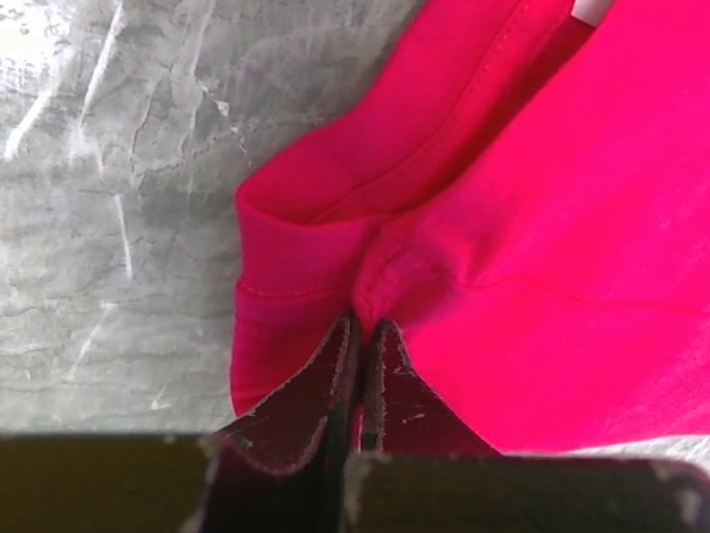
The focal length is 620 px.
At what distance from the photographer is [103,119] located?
11.6 centimetres

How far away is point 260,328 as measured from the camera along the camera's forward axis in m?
0.151

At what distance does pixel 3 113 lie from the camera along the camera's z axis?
0.365 ft

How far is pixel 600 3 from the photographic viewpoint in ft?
0.403

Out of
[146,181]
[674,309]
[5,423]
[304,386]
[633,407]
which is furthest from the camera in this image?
[633,407]

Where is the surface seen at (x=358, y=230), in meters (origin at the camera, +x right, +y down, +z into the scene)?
(0.001, -0.008, 0.138)

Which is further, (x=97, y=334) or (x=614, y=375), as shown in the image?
(x=614, y=375)

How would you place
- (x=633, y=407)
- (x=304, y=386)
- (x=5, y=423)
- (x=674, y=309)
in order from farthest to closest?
(x=633, y=407), (x=674, y=309), (x=5, y=423), (x=304, y=386)

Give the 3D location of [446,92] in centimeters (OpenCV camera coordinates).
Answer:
(1.9, -3.6, 12.7)

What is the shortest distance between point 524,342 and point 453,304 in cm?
3.2

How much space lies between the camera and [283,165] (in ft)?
0.415

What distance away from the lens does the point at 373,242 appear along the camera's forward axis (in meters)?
0.142

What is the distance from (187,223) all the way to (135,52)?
0.036 metres

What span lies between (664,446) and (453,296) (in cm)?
14.9

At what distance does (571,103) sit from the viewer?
132 millimetres

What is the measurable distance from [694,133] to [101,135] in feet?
0.440

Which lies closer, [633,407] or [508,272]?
[508,272]

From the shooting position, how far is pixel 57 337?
0.464 ft

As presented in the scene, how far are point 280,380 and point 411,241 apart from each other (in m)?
0.052

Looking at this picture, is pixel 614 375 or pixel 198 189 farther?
pixel 614 375

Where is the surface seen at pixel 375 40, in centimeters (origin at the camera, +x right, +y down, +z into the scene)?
(0.4, -4.4, 11.9)

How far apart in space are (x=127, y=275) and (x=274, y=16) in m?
0.063

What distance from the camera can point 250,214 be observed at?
0.127 m
